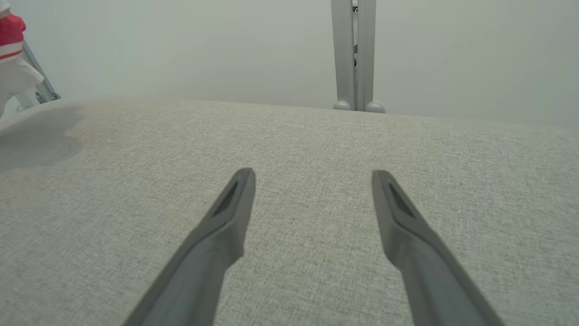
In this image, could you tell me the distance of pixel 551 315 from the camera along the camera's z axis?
0.125 m

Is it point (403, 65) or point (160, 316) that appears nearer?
point (160, 316)

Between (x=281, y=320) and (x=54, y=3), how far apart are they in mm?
983

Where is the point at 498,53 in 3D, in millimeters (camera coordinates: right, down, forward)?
(343, -179, 459)

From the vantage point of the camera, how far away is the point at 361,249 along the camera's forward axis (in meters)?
0.167

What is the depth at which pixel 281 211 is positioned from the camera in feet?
0.656

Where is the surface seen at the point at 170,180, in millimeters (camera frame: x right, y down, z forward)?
(-98, 14, 250)

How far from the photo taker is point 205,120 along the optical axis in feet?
1.118

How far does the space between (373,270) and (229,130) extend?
0.207 meters

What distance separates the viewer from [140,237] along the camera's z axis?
203mm

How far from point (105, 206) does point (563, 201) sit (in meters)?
0.322

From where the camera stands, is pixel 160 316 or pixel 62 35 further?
pixel 62 35

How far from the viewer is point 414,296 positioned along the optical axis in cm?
7.2

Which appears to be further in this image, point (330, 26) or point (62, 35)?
point (62, 35)

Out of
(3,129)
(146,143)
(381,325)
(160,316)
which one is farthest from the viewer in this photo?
(3,129)

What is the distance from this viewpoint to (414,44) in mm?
502

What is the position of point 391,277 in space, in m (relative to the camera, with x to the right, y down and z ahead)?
(0.052, 0.059, 0.151)

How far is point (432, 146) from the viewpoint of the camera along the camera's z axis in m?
0.242

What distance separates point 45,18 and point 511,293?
1.110 metres

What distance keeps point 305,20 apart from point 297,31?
1.03 inches

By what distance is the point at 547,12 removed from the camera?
40.2 cm

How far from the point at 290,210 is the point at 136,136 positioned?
222mm

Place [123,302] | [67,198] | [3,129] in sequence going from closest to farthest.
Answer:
[123,302] < [67,198] < [3,129]
